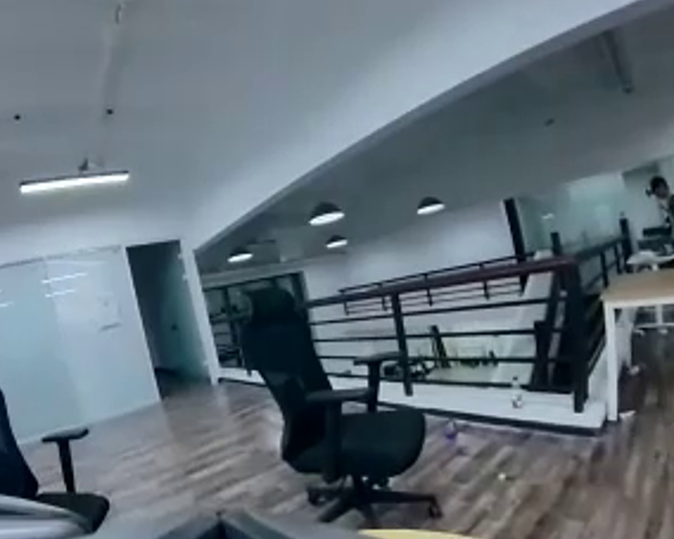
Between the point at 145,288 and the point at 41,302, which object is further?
the point at 145,288

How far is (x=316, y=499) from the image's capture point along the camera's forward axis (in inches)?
63.09

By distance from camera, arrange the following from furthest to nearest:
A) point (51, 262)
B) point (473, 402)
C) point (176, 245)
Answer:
point (176, 245) → point (51, 262) → point (473, 402)

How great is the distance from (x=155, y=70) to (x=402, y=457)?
380.2 centimetres

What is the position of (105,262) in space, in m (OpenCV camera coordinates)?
(-3.035, -0.189, 4.138)

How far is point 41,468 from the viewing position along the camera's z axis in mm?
2111

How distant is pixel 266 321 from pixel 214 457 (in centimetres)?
154.4

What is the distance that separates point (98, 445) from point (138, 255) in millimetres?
2980

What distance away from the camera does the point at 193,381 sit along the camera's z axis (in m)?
4.779

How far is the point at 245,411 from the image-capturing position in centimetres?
339.9

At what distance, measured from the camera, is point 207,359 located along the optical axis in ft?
15.311

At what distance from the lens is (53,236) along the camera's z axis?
12.121 feet

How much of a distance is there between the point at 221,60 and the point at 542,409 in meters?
3.959

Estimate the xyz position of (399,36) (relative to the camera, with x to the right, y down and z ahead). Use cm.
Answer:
(50.5, -159.5, 243.1)

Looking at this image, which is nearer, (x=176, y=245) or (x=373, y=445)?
(x=373, y=445)

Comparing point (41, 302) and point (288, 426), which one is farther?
point (41, 302)

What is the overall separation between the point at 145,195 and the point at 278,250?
2.149 meters

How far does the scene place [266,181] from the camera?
3761 mm

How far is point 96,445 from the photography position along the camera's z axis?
271.2 cm

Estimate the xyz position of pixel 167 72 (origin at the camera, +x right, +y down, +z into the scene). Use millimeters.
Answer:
(-1553, -2057, 3192)

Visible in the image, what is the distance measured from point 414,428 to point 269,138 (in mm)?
3075

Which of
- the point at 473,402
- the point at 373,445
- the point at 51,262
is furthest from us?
the point at 51,262

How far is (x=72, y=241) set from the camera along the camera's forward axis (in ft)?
12.658
